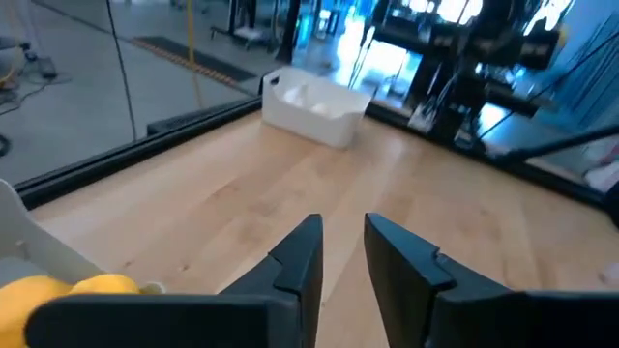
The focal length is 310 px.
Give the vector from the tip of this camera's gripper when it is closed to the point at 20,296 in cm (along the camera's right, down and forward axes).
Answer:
(-19.7, 5.8, 9.0)

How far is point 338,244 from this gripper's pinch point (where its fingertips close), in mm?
280

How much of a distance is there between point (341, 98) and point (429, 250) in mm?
623

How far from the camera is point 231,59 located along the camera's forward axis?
3539mm

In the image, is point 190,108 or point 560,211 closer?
point 560,211

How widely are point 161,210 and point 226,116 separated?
25.4cm

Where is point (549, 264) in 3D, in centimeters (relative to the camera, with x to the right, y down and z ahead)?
(34.4, 12.6, 44.9)

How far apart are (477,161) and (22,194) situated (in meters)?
0.77

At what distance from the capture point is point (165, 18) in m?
4.30

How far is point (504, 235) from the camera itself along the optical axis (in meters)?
0.48

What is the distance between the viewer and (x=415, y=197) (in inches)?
20.16

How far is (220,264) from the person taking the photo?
31.8 cm

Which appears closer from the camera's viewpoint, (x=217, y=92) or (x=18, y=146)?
(x=18, y=146)

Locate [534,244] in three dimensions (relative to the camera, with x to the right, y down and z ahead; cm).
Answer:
(34.5, 10.4, 48.2)

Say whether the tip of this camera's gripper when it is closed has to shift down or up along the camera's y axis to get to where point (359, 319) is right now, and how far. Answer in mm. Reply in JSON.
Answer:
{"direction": "down", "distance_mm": 119}

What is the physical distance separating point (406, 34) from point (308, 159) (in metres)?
0.92

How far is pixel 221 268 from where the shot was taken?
0.31 m

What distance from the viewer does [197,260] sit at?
1.036 feet

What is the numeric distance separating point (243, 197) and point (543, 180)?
65.3cm

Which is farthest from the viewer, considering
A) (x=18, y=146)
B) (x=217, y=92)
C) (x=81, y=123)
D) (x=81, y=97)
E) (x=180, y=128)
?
(x=217, y=92)

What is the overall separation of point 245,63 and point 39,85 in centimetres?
192.7

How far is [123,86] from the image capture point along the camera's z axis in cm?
241.5

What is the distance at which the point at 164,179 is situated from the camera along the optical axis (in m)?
0.40

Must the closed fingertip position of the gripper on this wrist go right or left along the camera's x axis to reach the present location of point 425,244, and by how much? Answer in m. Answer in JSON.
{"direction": "right", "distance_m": 0.018}

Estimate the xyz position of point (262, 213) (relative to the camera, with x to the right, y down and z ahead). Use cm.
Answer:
(-6.2, 4.5, 39.5)

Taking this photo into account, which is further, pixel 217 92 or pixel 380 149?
pixel 217 92

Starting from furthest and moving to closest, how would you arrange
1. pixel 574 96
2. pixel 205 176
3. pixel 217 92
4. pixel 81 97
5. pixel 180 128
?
pixel 574 96, pixel 217 92, pixel 81 97, pixel 180 128, pixel 205 176
